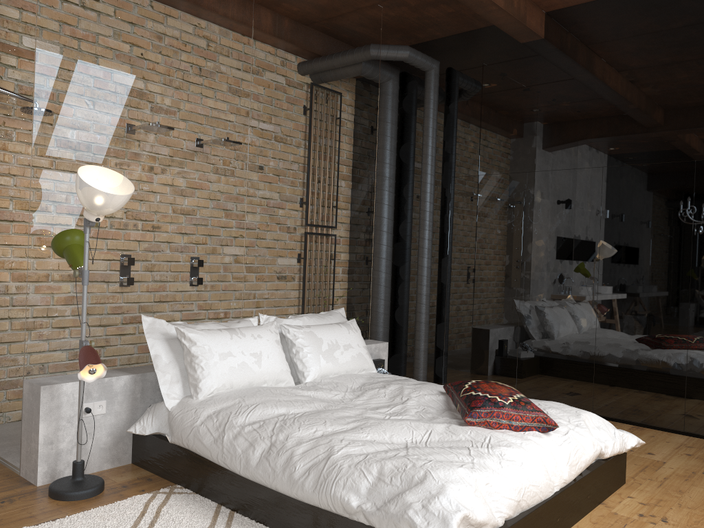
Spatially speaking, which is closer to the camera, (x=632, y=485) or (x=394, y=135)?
(x=632, y=485)

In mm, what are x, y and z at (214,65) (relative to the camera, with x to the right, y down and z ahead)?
(-893, -1285, 3951)

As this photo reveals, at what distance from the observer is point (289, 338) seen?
3.90 m

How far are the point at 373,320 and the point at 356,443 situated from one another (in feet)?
11.3

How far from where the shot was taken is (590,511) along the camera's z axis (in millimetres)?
2957

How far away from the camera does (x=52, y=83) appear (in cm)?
319

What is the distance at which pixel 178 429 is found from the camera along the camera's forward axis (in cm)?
307

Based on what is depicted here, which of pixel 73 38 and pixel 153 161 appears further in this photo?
pixel 153 161

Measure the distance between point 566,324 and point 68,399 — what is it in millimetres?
3770

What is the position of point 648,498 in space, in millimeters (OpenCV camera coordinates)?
(1537, 1216, 3158)

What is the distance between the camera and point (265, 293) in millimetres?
4353

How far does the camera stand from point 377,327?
6.02 metres

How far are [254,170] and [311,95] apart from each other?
32.7 inches

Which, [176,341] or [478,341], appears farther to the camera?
[478,341]

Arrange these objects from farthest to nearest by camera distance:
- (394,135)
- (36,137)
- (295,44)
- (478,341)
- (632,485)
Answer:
(394,135), (478,341), (295,44), (632,485), (36,137)

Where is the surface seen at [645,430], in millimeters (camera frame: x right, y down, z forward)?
(2168, 1233, 4508)

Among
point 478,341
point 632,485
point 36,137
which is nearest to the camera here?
point 36,137

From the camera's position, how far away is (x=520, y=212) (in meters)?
5.34

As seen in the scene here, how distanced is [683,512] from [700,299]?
76.4 inches

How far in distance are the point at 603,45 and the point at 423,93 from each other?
173 centimetres

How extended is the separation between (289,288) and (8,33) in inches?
99.0

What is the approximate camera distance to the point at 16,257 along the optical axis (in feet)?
13.4

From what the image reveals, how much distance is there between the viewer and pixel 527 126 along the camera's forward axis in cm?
531
